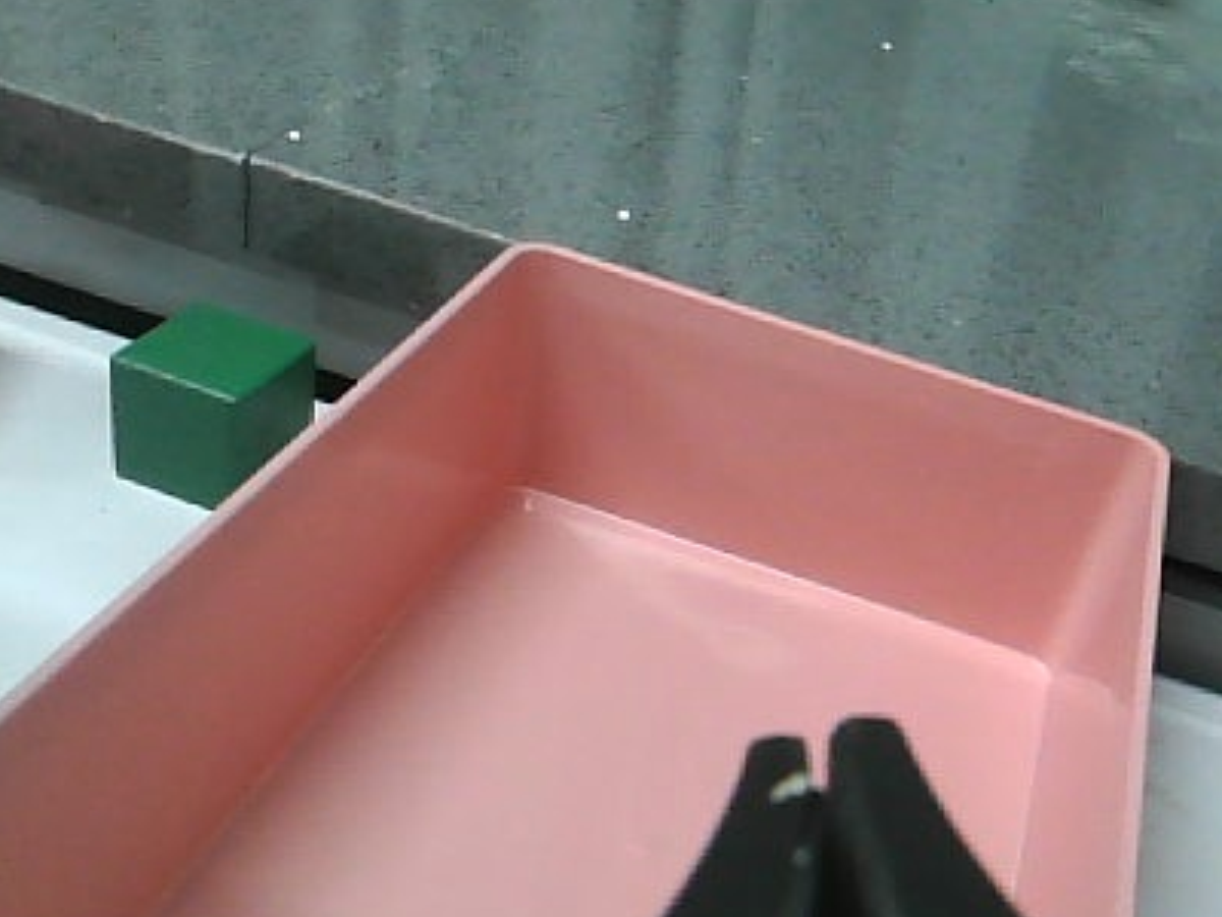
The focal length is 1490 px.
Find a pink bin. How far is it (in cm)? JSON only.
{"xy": [303, 851], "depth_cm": 40.9}
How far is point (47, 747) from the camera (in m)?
0.33
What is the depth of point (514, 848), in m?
0.42
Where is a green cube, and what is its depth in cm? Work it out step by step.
Location: (215, 389)
Opposite edges: (177, 494), (234, 316)
Apparent size = √((234 - 177)² + (494 - 316)²) = 187 px
Physical size ≈ 6.5 cm
Distance from the camera = focal length × physical size / apparent size = 1490 × 6.5 / 187 = 51.8 cm
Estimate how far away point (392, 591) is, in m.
0.48
